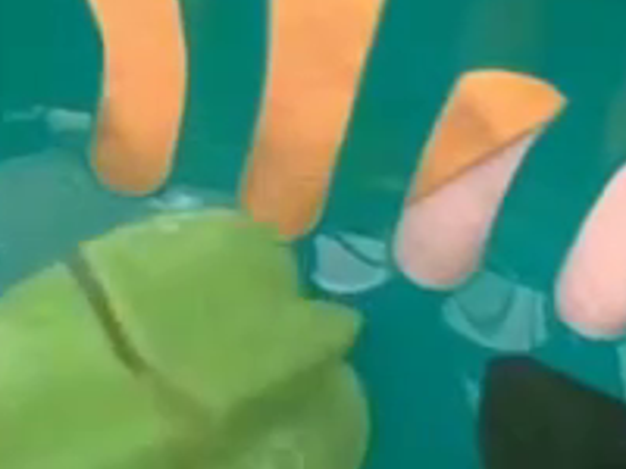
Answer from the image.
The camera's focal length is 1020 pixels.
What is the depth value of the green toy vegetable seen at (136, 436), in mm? around 148 mm
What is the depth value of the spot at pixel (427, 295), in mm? around 176 mm
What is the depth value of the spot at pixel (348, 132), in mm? around 168 mm
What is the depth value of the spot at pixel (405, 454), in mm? around 175 mm
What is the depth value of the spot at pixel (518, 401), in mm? around 104 mm
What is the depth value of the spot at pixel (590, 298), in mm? around 176 mm
